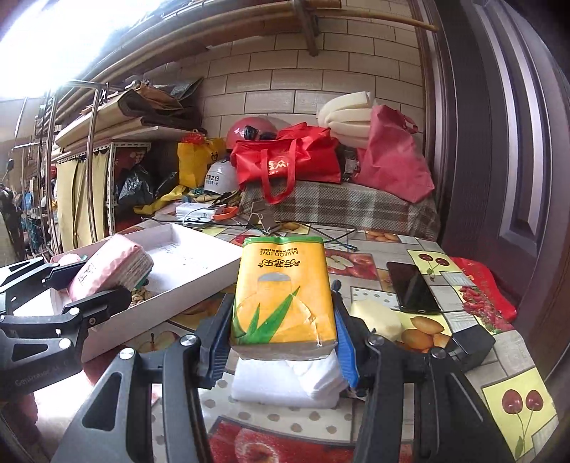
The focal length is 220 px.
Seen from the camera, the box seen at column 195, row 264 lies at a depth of 37 centimeters.
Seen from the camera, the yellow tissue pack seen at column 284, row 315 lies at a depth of 10 centimeters.
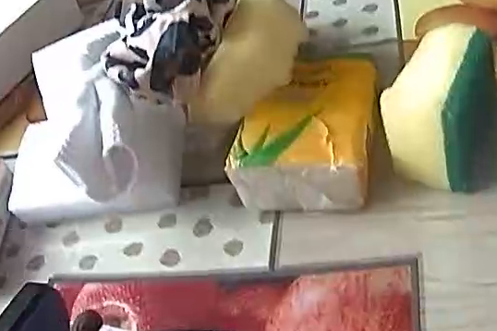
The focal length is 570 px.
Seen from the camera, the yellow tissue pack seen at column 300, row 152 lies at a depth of 21 centimeters.
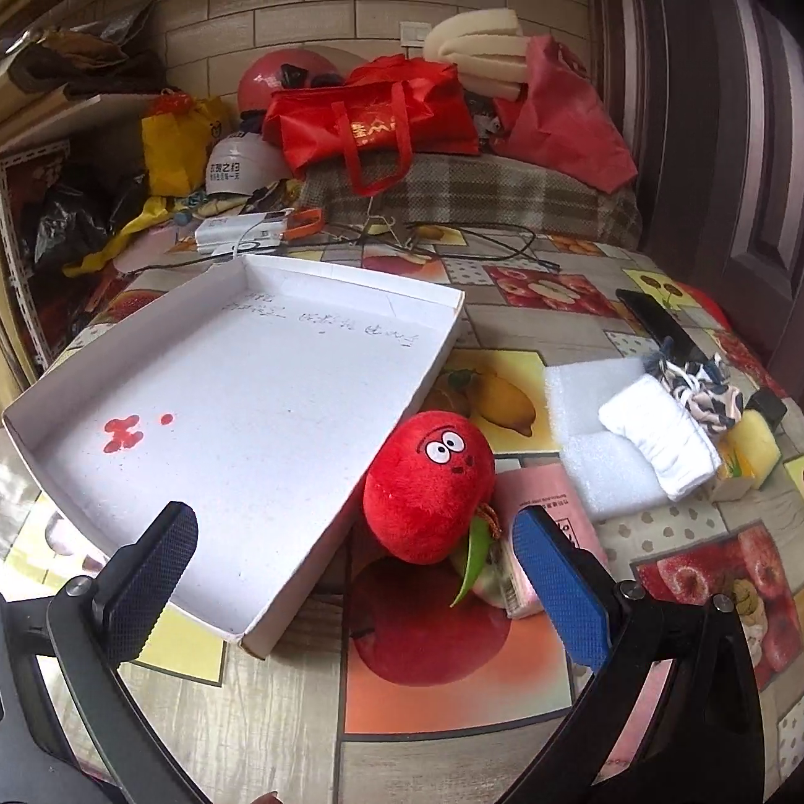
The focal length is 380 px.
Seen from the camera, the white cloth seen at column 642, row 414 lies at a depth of 18 centimeters.
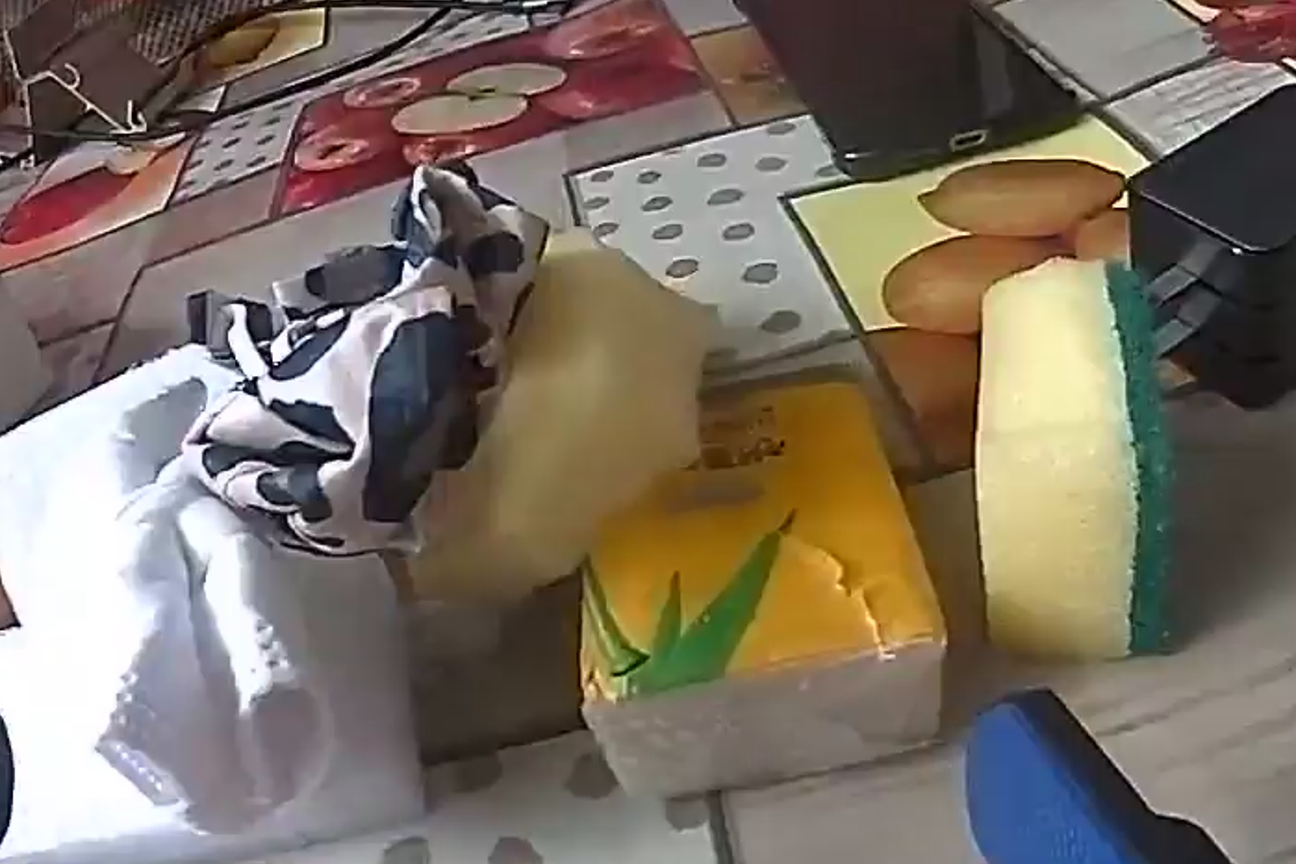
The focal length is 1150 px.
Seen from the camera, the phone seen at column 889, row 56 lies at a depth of 34 centimeters.
